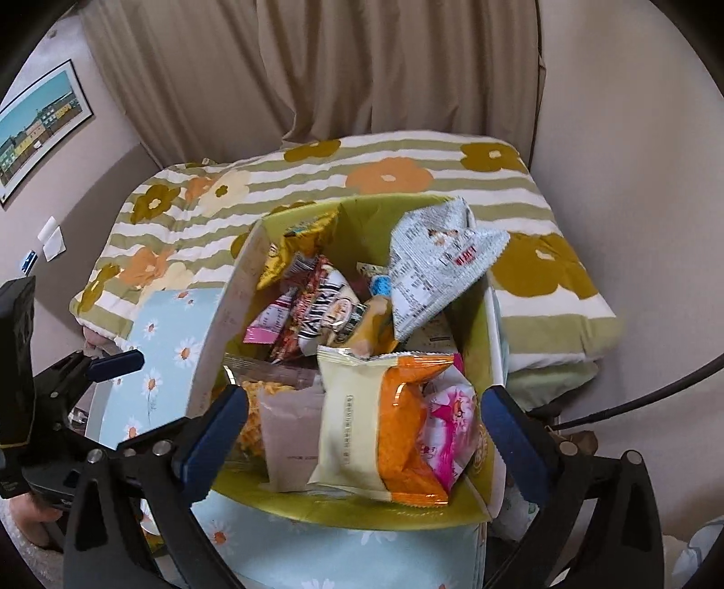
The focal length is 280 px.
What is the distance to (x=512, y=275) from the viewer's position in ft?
1.678

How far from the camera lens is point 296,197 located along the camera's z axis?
0.889 m

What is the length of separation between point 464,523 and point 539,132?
4.437ft

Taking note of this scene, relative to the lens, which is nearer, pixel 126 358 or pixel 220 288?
pixel 126 358

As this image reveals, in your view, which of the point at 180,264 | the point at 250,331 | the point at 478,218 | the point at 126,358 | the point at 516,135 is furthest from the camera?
the point at 516,135

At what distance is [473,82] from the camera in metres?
0.829

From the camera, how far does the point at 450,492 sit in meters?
0.156

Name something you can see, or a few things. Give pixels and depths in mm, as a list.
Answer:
- striped flower-print quilt (407,181): 826 mm
- light blue daisy cloth (167,326): 435 mm
- green-lined box (475,362): 230 mm
- silver packet (434,267): 206 mm

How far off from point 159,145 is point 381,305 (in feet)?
6.180

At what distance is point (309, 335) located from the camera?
0.748 ft

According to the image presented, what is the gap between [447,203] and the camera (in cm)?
25.3

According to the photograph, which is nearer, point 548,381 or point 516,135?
point 548,381

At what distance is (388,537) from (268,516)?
0.141 meters

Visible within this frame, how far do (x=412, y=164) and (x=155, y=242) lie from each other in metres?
1.078

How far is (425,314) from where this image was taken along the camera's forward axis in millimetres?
213

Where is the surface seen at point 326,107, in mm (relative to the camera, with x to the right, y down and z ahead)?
(-170, -936, 1031)

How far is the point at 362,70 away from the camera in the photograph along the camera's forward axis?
89.5 centimetres

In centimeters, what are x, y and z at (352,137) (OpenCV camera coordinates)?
(-4.5, -74.0, 103.3)
